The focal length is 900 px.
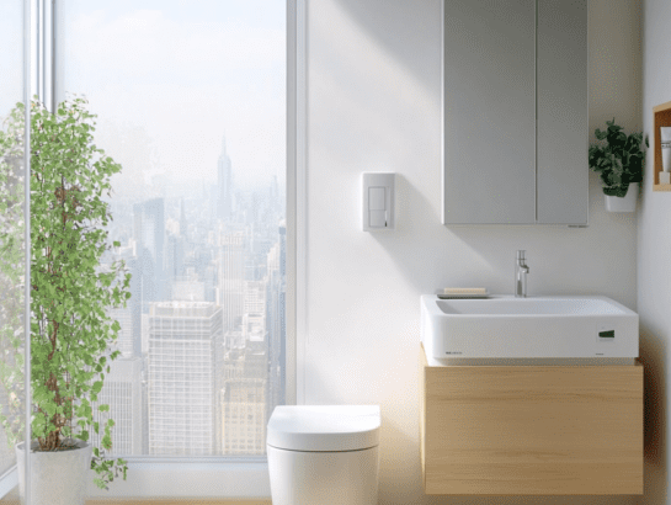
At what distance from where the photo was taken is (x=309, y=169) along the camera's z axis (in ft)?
11.6

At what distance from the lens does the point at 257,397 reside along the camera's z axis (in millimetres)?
3714

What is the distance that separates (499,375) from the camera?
2962 mm

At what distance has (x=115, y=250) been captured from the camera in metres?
3.71

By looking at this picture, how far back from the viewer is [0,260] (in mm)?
2493

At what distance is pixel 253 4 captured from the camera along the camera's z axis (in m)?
3.69

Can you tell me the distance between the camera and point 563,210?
11.3ft

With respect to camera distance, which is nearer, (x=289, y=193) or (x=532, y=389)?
(x=532, y=389)

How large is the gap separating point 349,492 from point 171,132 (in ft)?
5.40

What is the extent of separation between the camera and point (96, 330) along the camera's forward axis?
3.32 m

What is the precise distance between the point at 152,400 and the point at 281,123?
126 centimetres

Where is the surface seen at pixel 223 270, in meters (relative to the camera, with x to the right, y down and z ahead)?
(-0.46, 0.07, 3.71)

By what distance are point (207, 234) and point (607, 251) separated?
1.58m

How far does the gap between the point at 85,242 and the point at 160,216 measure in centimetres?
44

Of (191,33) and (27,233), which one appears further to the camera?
(191,33)

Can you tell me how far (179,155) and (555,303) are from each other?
1603 millimetres

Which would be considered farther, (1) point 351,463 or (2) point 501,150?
(2) point 501,150

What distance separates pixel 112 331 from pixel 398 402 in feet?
3.94

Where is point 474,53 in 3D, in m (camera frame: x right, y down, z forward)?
(0.52, -0.75, 3.45)

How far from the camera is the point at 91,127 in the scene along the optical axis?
335 centimetres

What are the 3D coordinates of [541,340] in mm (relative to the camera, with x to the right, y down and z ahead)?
(670, 288, 2960)
